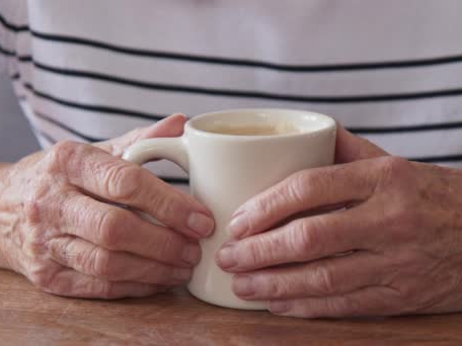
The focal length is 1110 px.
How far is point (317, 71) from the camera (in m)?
0.851
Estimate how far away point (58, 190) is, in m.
0.638
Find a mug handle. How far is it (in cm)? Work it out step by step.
Position in the image: (159, 151)
Edges: (124, 151), (186, 151)
Apparent span = 186 − 124 = 62 px
Physical span ≈ 3.5 cm
Distance from the camera = focal length × physical span ÷ apparent span = 1110 × 3.5 ÷ 62 = 62.7 cm
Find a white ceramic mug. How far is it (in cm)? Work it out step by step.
Position in the image: (238, 174)
Edges: (189, 289), (279, 109)
Apparent span = √((279 − 189)² + (289 − 109)²) = 201 px
Physical span ≈ 11.0 cm
Distance from the camera = focal length × physical span ÷ apparent span = 1110 × 11.0 ÷ 201 = 60.7 cm
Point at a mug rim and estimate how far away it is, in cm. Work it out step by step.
Position in the image: (203, 133)
Edges: (184, 126), (334, 122)
Apparent span = √((334 − 184)² + (126 − 122)²) = 150 px
Physical span ≈ 8.4 cm
Distance from the camera = focal length × physical span ÷ apparent span = 1110 × 8.4 ÷ 150 = 62.2 cm
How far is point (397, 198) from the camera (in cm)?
60.6
